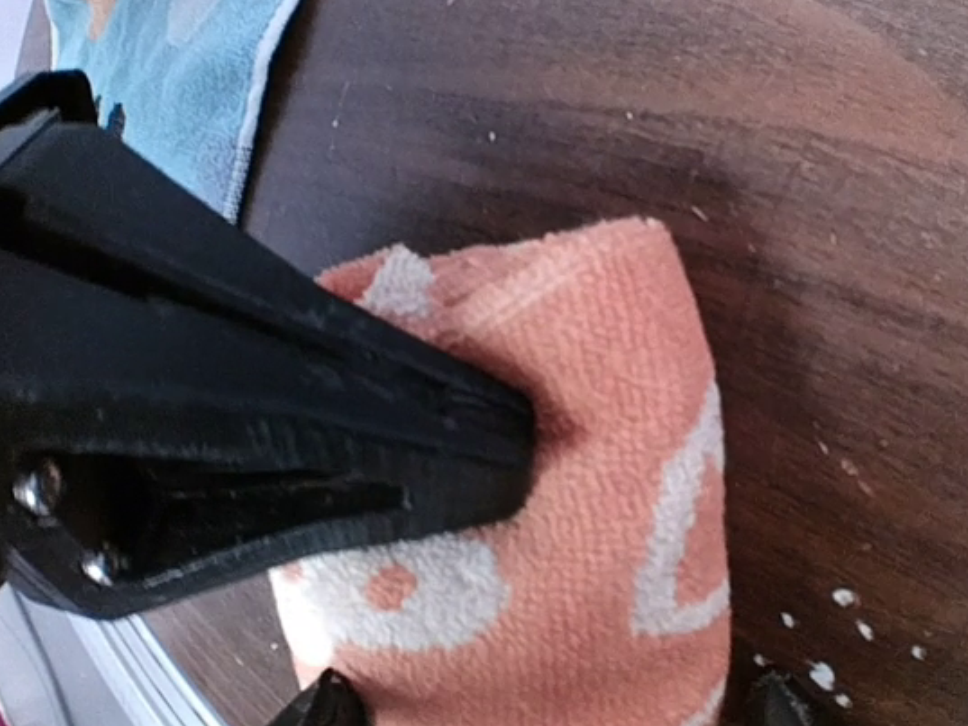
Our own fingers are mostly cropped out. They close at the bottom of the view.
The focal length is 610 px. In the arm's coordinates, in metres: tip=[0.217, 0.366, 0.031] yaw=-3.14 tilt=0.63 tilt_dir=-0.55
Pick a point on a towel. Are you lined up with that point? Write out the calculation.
Towel: at (536, 660)
Where the gripper would land, going straight down: (552, 705)
Offset right in the picture ≈ 0.008 m, after correcting for the viewing angle (in raw pixels, the point is left of the landing spot)
Offset up in the picture ≈ 0.021 m
Picture right, in the arm's axes = (cos(yaw), sin(yaw)) = (cos(-3.14), sin(-3.14)) = (-1.000, -0.002)
Picture up, in the arm's axes = (-sin(yaw), cos(yaw)) = (0.002, -1.000)
Move = offset right · picture right + offset up · picture up = 0.008 · (-1.000, -0.002) + 0.021 · (0.002, -1.000) = (-0.008, -0.021) m
Target = tip + move = (0.217, 0.366) + (-0.008, -0.021) = (0.209, 0.345) m
Distance to move = √((-0.008)² + (-0.021)²) = 0.022 m
Lined up (within 0.02 m)? 0.022 ≥ 0.02, so no
